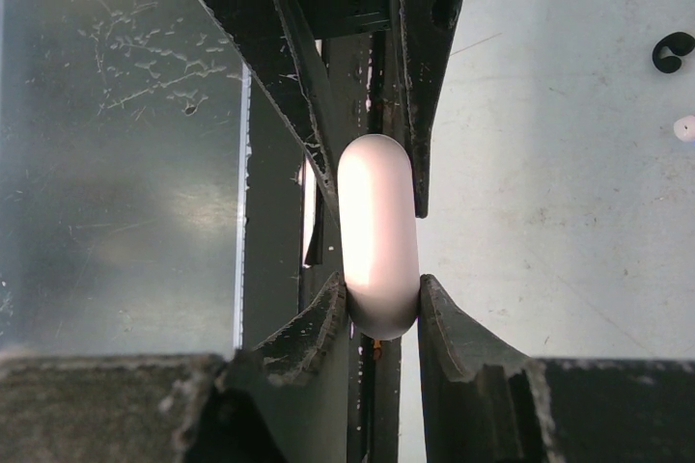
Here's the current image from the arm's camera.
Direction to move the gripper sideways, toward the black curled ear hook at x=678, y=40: right.
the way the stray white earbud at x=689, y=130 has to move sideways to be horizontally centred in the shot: left.
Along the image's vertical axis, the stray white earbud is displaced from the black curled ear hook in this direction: down.
